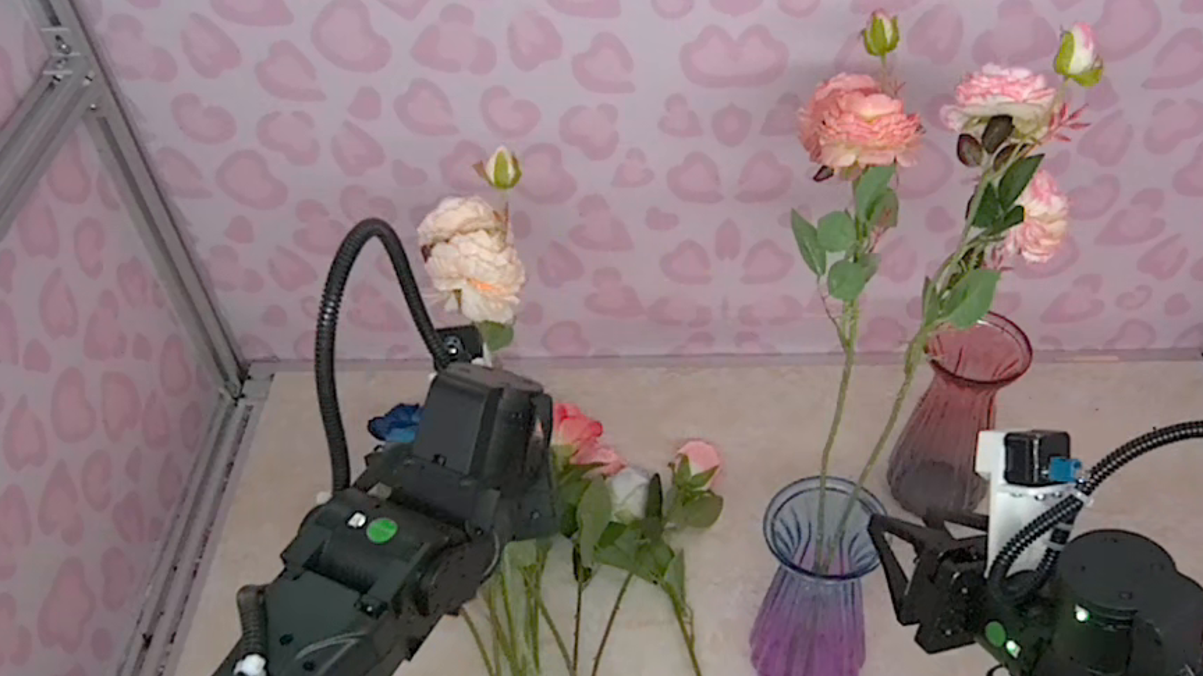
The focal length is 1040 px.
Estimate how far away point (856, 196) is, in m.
0.757
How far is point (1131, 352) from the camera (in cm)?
125.3
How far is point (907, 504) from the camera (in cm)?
108.0
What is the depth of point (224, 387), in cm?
126.6
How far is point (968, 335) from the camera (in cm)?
99.7
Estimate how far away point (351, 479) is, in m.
0.589
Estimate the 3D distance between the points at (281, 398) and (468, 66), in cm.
46.2
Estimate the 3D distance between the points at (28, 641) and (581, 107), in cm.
70.0
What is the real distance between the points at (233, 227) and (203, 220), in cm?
2.9
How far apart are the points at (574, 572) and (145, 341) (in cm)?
52.7
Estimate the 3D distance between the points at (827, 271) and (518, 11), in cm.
41.5
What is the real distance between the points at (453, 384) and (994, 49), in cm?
67.9
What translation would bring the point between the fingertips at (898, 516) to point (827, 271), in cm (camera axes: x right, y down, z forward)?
-4.3, -17.8, 4.1
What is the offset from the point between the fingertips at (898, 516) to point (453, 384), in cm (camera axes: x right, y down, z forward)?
-27.7, -8.2, -15.7
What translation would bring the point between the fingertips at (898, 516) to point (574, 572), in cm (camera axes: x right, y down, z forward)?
-25.6, 7.5, 31.4
